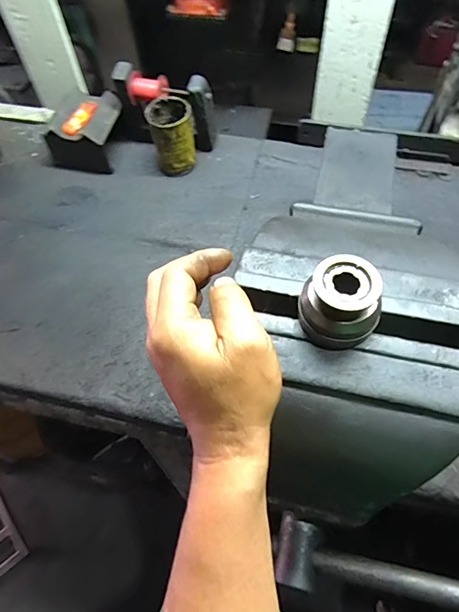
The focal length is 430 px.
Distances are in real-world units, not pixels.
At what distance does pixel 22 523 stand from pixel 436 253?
1.315 m

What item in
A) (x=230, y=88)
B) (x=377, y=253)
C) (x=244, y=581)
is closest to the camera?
(x=244, y=581)

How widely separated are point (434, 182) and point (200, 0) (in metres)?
0.595

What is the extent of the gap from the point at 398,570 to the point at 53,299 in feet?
1.932

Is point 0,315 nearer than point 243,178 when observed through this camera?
Yes

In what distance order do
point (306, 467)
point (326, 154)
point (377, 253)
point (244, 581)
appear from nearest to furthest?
point (244, 581) → point (306, 467) → point (377, 253) → point (326, 154)

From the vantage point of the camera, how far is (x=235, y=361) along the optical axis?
25.1cm

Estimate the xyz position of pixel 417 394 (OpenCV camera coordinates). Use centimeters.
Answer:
(13.2, 6.2, 30.1)

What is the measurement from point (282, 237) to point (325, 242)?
0.129 feet

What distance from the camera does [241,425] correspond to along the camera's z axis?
0.259 metres

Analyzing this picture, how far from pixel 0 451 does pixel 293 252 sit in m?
1.086

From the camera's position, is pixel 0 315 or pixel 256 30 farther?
pixel 256 30

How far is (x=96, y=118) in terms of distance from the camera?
2.535 ft

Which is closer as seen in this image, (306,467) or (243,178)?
(306,467)

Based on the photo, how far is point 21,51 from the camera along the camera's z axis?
0.953 m

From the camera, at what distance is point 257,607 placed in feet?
0.840

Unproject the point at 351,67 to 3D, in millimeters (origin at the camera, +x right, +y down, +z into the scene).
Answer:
(230, -449, 807)

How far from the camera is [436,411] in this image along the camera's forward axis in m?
0.295

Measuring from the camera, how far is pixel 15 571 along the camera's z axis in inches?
45.85

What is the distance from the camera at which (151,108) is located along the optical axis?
74.5 cm

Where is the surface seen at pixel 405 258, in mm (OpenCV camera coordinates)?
(153, -41, 372)

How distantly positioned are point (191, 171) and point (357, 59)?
370mm

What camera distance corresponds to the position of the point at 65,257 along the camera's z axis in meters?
0.735
